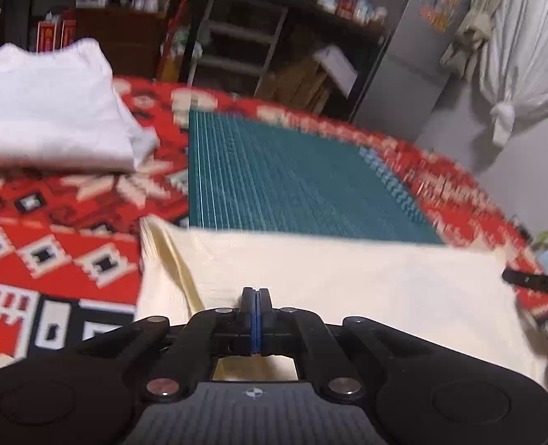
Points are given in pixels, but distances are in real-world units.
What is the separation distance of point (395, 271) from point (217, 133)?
0.242 metres

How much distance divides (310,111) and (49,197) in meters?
1.644

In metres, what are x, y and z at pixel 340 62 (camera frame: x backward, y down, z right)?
(-1.471, -0.851, 0.364)

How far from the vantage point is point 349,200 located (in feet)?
1.087

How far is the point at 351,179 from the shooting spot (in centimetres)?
37.2

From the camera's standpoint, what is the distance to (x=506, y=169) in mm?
1258

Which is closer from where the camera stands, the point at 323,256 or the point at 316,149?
the point at 323,256

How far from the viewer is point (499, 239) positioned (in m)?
0.436

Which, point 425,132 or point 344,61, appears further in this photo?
point 425,132

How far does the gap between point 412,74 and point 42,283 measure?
185.6 cm

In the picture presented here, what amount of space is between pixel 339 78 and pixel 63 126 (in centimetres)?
158.5

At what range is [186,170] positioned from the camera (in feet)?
0.894

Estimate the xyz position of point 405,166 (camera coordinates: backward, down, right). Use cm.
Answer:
(-49.1, -9.6, 22.5)

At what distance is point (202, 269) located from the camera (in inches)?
6.93

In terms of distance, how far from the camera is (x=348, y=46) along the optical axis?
1.477 metres

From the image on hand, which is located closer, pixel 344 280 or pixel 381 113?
pixel 344 280

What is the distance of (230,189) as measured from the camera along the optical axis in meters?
0.272

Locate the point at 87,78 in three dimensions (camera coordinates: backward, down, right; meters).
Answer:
(-0.281, -0.167, -0.211)

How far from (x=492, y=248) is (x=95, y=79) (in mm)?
594

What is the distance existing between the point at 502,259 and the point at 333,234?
26.6 centimetres

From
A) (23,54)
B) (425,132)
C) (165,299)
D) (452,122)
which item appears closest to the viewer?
(165,299)

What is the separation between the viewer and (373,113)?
65.00 inches

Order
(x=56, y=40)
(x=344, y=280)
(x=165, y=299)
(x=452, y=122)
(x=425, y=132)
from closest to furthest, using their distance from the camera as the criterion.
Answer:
(x=165, y=299), (x=344, y=280), (x=56, y=40), (x=452, y=122), (x=425, y=132)
